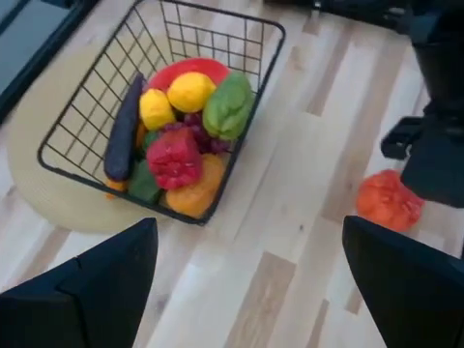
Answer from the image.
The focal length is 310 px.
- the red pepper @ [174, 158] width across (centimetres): 6.2
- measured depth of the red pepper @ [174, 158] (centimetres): 36.4
